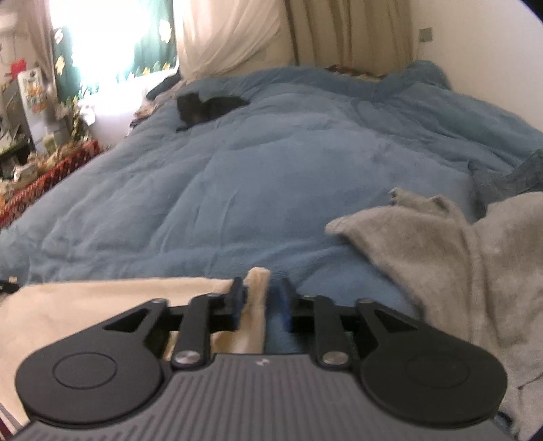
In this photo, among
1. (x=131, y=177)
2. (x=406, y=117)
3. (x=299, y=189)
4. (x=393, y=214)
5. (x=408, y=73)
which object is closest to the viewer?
(x=393, y=214)

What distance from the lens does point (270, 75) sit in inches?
47.21

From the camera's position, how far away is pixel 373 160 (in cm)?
28.0

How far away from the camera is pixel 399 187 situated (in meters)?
0.232

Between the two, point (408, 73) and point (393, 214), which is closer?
point (393, 214)

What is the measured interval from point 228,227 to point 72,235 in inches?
11.98

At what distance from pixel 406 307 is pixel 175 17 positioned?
2.083 metres

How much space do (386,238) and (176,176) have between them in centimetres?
35.3

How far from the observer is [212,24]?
1.314m

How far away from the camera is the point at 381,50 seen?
121.5 cm

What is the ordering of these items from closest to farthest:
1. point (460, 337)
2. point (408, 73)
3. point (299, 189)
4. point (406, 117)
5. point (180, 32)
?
point (460, 337)
point (299, 189)
point (406, 117)
point (408, 73)
point (180, 32)

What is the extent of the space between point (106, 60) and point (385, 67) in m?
2.248

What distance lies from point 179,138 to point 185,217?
1.919ft

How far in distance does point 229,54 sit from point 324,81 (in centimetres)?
74.1

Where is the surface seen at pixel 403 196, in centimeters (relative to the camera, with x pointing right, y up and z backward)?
(12.2, 2.4, -19.6)

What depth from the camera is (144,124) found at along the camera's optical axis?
1.029 metres

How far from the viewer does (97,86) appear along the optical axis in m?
1.725

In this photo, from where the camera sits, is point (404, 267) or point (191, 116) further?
point (191, 116)

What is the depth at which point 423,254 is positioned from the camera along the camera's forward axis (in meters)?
0.153

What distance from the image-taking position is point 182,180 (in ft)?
1.271

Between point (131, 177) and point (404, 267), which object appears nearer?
point (404, 267)

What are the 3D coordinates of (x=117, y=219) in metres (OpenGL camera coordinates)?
(-0.219, 0.006, -0.336)

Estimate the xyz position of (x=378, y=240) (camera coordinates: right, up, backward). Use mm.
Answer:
(80, -12, -162)
